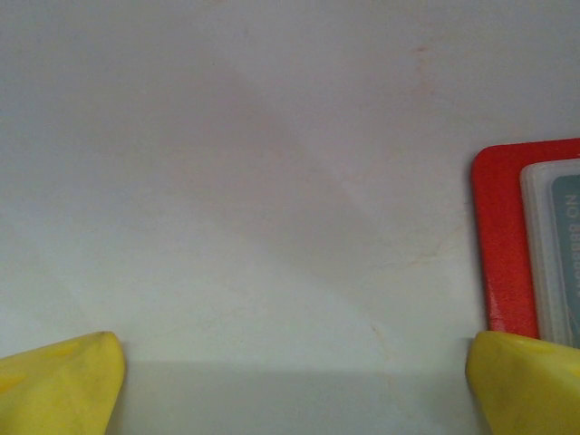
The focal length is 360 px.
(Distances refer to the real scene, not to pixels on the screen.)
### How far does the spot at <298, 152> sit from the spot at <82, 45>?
2.9 in

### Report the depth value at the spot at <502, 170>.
3.8 in

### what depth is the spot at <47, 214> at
4.0 in

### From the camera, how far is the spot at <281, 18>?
4.1 in

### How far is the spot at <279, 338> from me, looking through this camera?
3.8 in

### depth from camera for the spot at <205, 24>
4.1 in

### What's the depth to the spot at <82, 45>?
4.2 in

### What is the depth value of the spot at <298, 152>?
3.9 in

